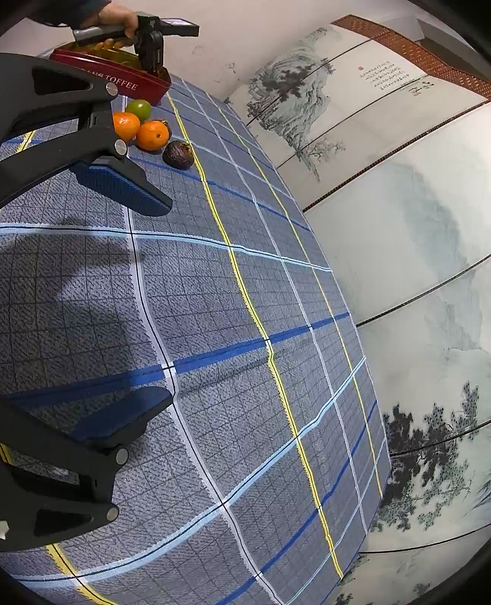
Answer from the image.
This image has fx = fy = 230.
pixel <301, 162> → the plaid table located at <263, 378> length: 118 centimeters
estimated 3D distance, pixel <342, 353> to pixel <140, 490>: 35 centimeters
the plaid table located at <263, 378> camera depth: 20 centimeters
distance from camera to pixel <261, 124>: 122 centimeters
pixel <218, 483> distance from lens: 12 centimeters
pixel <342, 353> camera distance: 35 centimeters
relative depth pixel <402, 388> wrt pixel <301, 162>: -44 centimeters
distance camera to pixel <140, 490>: 9 centimeters
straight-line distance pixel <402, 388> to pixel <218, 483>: 74 centimeters
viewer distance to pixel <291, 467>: 17 centimeters
